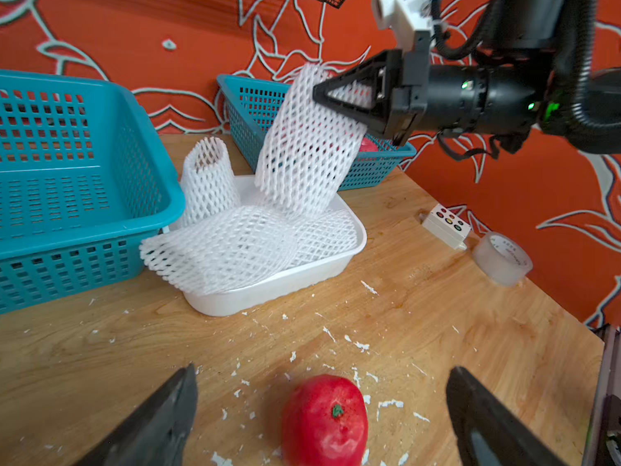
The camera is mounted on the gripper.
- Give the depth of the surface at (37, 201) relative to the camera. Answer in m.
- 0.339 m
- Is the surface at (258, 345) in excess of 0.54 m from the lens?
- No
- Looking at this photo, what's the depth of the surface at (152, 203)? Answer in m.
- 0.296 m
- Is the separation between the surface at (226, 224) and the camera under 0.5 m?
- Yes
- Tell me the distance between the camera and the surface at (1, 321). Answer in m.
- 0.252 m
